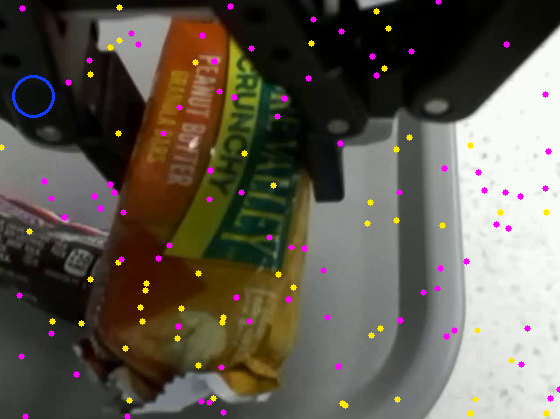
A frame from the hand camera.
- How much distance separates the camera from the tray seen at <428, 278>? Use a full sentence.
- The z-distance from the camera to the tray seen at <428, 278> is 202 mm.
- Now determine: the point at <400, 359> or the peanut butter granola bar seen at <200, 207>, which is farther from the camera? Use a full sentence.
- From the camera's viewpoint, the farther of the point at <400, 359> and the peanut butter granola bar seen at <200, 207> is the point at <400, 359>.
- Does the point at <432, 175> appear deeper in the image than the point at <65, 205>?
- No
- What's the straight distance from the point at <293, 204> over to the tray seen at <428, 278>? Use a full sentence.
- The segment joining the point at <293, 204> and the tray seen at <428, 278> has a length of 74 mm.
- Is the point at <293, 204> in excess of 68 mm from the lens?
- Yes
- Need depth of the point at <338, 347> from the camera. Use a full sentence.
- The z-distance from the camera to the point at <338, 347> is 211 mm.
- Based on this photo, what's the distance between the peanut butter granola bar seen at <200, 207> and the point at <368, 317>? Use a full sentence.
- The straight-line distance between the peanut butter granola bar seen at <200, 207> and the point at <368, 317> is 92 mm.
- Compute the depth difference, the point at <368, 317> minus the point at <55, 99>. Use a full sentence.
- The point at <368, 317> sits deeper in the scene than the point at <55, 99>, by 98 mm.
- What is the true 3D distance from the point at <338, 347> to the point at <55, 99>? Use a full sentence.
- Measured point to point, the point at <338, 347> and the point at <55, 99> are 127 mm apart.
